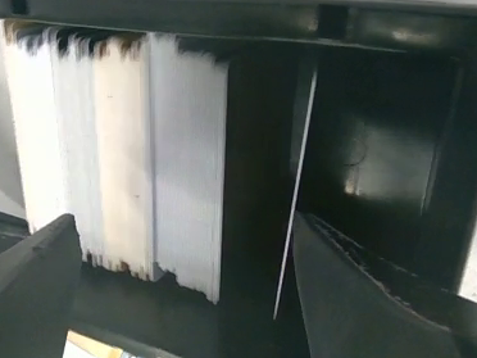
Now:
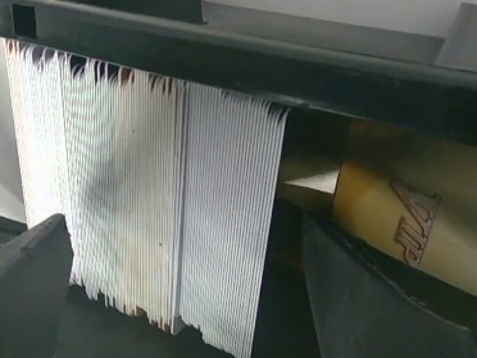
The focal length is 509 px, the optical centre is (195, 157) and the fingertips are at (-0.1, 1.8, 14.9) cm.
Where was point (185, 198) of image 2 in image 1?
[155, 151]
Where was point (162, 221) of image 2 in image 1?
[137, 175]
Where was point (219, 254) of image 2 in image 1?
[186, 200]
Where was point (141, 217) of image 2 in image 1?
[119, 174]
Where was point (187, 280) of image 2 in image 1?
[162, 228]
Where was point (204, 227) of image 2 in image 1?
[172, 176]
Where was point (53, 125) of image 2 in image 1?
[45, 101]
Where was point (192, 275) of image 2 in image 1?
[166, 222]
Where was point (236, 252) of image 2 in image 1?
[200, 196]
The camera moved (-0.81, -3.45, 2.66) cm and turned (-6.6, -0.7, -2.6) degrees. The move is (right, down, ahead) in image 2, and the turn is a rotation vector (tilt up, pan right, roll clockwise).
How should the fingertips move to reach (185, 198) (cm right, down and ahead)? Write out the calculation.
Same point in image 1: (155, 151)
Lens distortion: small
Corrected for the turn = (155, 151) rotated by (6.6, 0.7, 2.6) degrees = (163, 90)
Disparity in y = 90 − 198 = -108 px
Pixels from centre = 90 − 157 = -67 px
Depth = (focal length × move down − pixels from centre × move ahead) / disparity = (509 × (-3.45) − (-67) × 2.66) / (-108) = (-1756.05 − (-178.22)) / (-108) = -1577.83 / (-108) = 14.6 cm
Right of the camera = (x − centre x) × depth / focal length = (185 − 195) × 14.6 / 509 = -0.3 cm
Down from the camera = (y − centre y) × depth / focal length = (198 − 157) × 14.6 / 509 = 1.2 cm
From the fingertips = (right, down, depth) − fingertips = (-0.3, 1.2, 14.6) − (-0.1, 1.8, 14.9) = (-0.2, -0.6, -0.3) cm
Between the fingers? yes
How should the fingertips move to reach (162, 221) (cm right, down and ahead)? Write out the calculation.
Same point in image 1: (137, 175)
Lens distortion: small
Corrected for the turn = (137, 175) rotated by (6.6, 0.7, 2.6) degrees = (144, 114)
Disparity in y = 114 − 221 = -107 px
Pixels from centre = 114 − 157 = -43 px
Depth = (focal length × move down − pixels from centre × move ahead) / disparity = (509 × (-3.45) − (-43) × 2.66) / (-107) = (-1756.05 − (-114.38)) / (-107) = -1641.67 / (-107) = 15.3 cm
Right of the camera = (x − centre x) × depth / focal length = (162 − 195) × 15.3 / 509 = -1.0 cm
Down from the camera = (y − centre y) × depth / focal length = (221 − 157) × 15.3 / 509 = 1.9 cm
From the fingertips = (right, down, depth) − fingertips = (-1.0, 1.9, 15.3) − (-0.1, 1.8, 14.9) = (-0.9, 0.1, 0.4) cm
Between the fingers? yes
